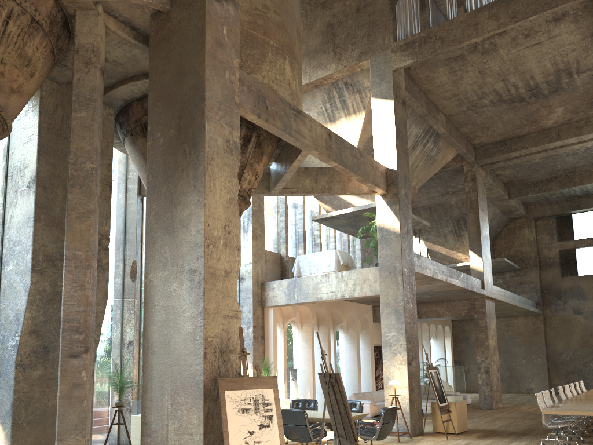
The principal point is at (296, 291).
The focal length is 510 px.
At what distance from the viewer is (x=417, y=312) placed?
19212 mm

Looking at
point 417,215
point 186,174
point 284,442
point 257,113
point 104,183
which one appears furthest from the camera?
point 417,215

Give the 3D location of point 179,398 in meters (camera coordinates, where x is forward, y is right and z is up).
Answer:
(5.86, -1.35, -1.24)

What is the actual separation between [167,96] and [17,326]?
423 centimetres

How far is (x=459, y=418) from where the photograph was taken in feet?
38.6

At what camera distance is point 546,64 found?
13440mm

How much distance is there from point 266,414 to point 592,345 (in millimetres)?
23292

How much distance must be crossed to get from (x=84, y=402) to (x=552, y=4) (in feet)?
37.7

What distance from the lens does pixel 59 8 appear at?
21.7 feet

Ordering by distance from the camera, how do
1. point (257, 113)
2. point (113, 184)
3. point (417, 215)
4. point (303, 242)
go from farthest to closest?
point (113, 184) → point (417, 215) → point (303, 242) → point (257, 113)

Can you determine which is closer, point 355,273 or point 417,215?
point 355,273

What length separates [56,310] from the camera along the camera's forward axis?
26.6ft

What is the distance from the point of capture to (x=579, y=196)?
24371 mm

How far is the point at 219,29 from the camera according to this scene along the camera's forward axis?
6.46m

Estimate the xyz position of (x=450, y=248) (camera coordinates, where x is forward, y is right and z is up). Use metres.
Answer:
(25.06, 7.57, 2.12)

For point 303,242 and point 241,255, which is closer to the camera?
point 241,255

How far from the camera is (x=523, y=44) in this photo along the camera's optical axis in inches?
495

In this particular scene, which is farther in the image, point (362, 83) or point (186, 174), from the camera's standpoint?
point (362, 83)

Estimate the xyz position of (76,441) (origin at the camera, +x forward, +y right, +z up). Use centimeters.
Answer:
(593, -256, -175)

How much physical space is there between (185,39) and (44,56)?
1968 millimetres

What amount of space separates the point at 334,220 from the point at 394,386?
6.40 m

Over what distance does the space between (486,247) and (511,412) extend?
5.93 metres

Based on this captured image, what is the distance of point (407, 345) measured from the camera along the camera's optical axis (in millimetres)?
11653
